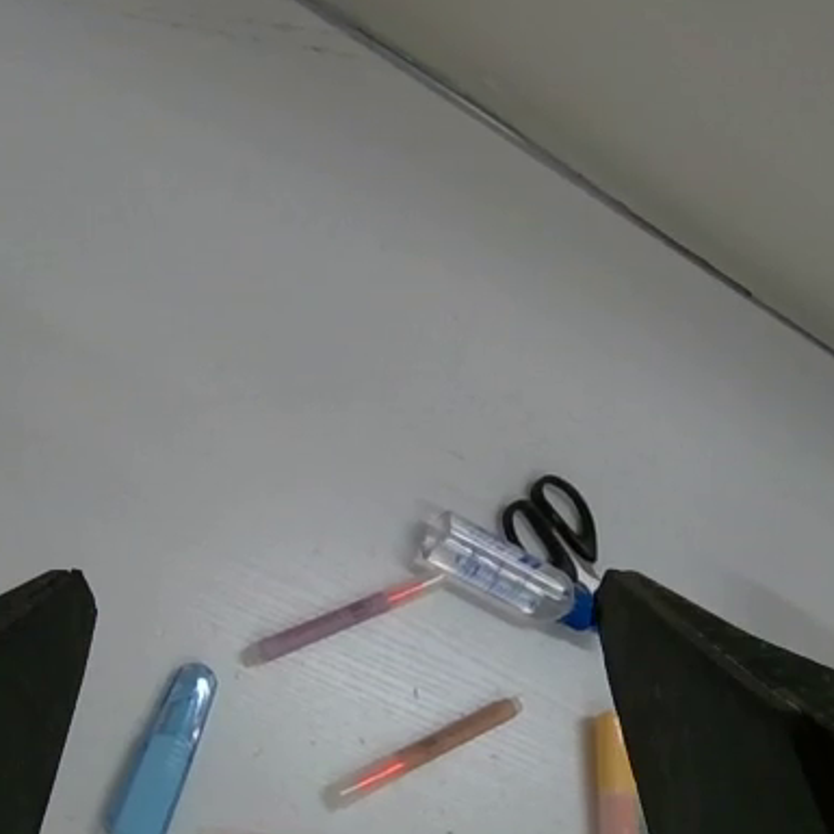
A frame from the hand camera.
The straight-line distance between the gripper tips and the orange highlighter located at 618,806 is 14.8 inches.
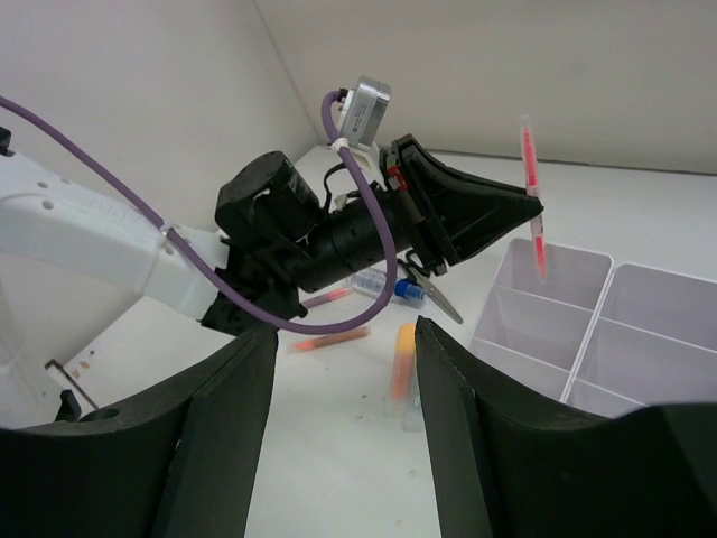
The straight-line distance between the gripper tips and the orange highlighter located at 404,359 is 15.1 inches.
